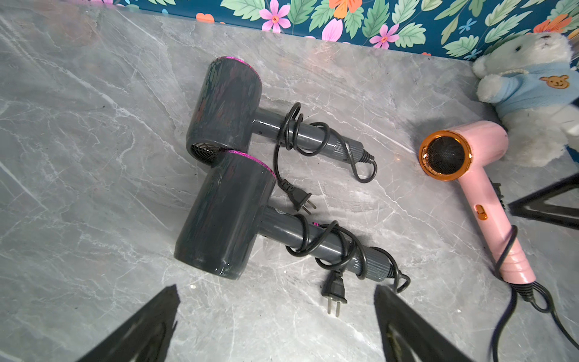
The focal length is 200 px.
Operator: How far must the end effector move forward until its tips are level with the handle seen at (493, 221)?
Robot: 183mm
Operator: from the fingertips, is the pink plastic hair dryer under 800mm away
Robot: Yes
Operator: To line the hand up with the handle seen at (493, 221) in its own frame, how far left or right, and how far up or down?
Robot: Right by 321mm, down by 99mm
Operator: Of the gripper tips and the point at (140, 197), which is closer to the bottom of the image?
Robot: The gripper tips
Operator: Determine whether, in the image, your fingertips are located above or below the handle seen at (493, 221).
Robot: Below
